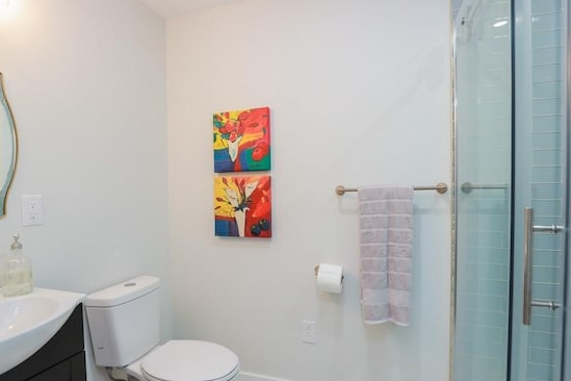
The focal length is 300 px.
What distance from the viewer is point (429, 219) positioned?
1502mm

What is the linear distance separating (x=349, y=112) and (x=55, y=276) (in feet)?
5.27

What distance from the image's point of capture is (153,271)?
185 cm

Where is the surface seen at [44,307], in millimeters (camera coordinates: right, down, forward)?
(-839, 408, 1023)

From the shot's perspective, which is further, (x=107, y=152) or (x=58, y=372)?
(x=107, y=152)

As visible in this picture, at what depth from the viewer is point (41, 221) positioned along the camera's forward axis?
49.5 inches

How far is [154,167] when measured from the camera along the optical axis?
1885mm

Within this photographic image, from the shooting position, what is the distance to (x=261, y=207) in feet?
5.73

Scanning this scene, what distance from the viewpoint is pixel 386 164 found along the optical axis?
5.15 feet

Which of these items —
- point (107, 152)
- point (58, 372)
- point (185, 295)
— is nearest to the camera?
point (58, 372)

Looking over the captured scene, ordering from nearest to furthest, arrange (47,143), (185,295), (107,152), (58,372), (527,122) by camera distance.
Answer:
(527,122) → (58,372) → (47,143) → (107,152) → (185,295)

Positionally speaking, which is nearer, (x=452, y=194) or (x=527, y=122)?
(x=527, y=122)

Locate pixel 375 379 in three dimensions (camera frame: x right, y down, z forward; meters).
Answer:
(0.48, 1.01, 1.56)

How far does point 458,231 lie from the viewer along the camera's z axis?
55.9 inches

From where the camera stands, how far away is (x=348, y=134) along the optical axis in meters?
1.63

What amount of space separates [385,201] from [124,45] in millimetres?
1648

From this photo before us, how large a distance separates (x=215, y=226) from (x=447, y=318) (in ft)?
4.42

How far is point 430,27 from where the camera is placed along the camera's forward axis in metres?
1.52

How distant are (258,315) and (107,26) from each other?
180cm

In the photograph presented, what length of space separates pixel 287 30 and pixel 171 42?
2.64ft

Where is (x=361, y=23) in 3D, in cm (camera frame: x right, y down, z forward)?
(40, -88, 163)

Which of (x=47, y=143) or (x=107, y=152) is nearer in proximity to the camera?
(x=47, y=143)

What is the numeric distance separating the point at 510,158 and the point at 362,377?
1.34 m
